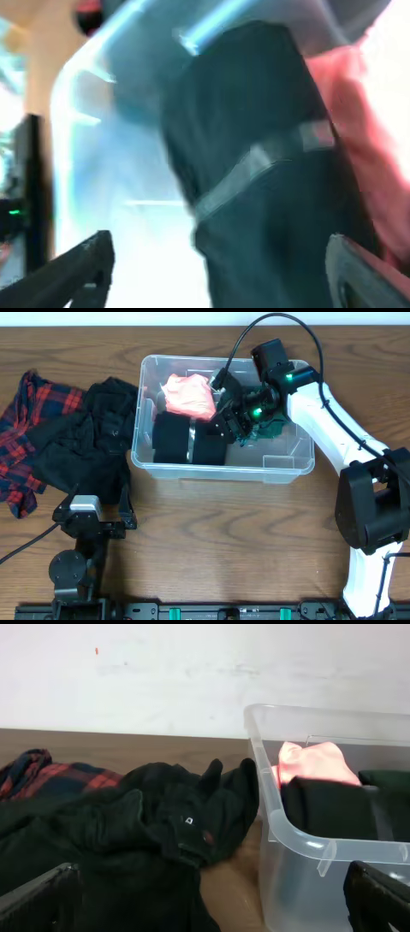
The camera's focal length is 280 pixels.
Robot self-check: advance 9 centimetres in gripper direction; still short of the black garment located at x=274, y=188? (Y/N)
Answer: N
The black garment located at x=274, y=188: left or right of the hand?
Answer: right
